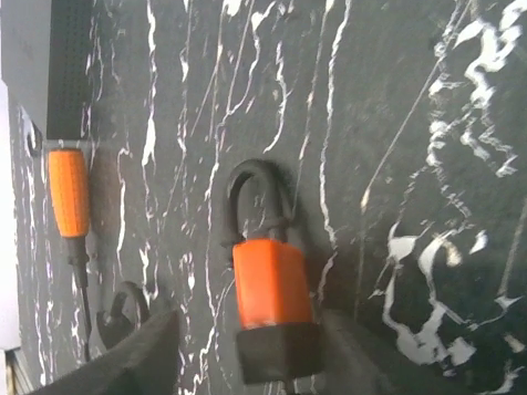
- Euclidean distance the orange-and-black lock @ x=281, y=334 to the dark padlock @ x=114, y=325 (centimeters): 18.7
